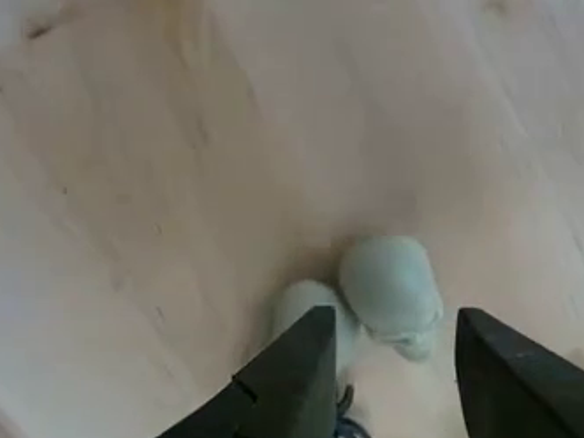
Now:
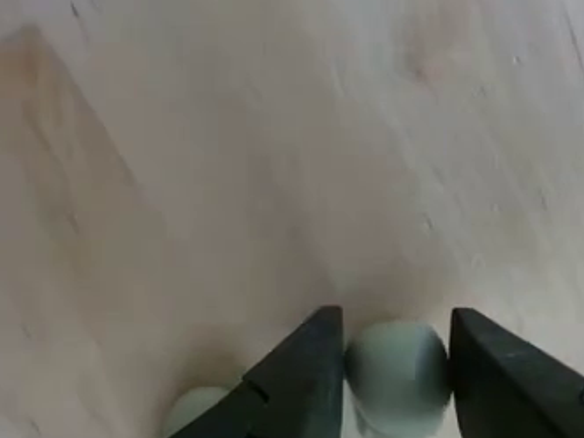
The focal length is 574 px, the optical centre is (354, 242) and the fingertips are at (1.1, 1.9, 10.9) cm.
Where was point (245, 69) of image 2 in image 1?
[354, 3]
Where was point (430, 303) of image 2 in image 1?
[500, 215]
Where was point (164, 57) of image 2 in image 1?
out of view
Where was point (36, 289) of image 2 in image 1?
[169, 191]
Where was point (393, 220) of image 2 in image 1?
[472, 139]
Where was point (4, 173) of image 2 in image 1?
[149, 90]
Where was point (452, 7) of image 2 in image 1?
out of view
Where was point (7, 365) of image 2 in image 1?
[142, 258]
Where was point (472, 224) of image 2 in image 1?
[539, 145]
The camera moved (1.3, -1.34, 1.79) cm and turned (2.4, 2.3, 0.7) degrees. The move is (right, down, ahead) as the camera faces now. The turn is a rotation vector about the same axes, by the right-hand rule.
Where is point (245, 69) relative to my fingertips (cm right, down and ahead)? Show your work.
In image 1: (354, 3)
Lens distortion: small
Without the rotation = (354, 3) rotated by (-2.4, -2.3, -0.7) degrees = (328, 31)
Parallax in x = 328 - 245 = 83 px
Pixels from centre = 328 - 354 = -26 px
Depth = (focal length · move right - pixels from centre · move ahead) / parallax = (574 · 1.3 - (-26) · 1.79) / 83 = (746.2 - (-46.54)) / 83 = 792.74 / 83 = 9.6 cm
Right of the camera = (x - centre x) · depth / focal length = (245 - 354) · 9.6 / 574 = -1.8 cm
Down from the camera = (y - centre y) · depth / focal length = (69 - 242) · 9.6 / 574 = -2.9 cm
From the fingertips = (right, down, depth) - fingertips = (-1.8, -2.9, 9.6) - (1.1, 1.9, 10.9) = (-2.9, -4.8, -1.3) cm
If I closed now, would that point be between the fingertips? no
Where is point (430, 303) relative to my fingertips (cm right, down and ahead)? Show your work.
In image 1: (500, 215)
Lens distortion: small
Without the rotation = (500, 215) rotated by (-2.4, -2.3, -0.7) degrees = (475, 238)
Parallax in y = 238 - 303 = -65 px
Pixels from centre = 238 - 242 = -4 px
Depth = (focal length · move down - pixels from centre · move ahead) / parallax = (574 · (-1.34) - (-4) · 1.79) / (-65) = (-769.16 - (-7.16)) / (-65) = -762 / (-65) = 11.7 cm
Right of the camera = (x - centre x) · depth / focal length = (430 - 354) · 11.7 / 574 = 1.5 cm
Down from the camera = (y - centre y) · depth / focal length = (303 - 242) · 11.7 / 574 = 1.2 cm
From the fingertips = (right, down, depth) - fingertips = (1.5, 1.2, 11.7) - (1.1, 1.9, 10.9) = (0.4, -0.7, 0.8) cm
If I closed now, would that point be between the fingertips? maybe
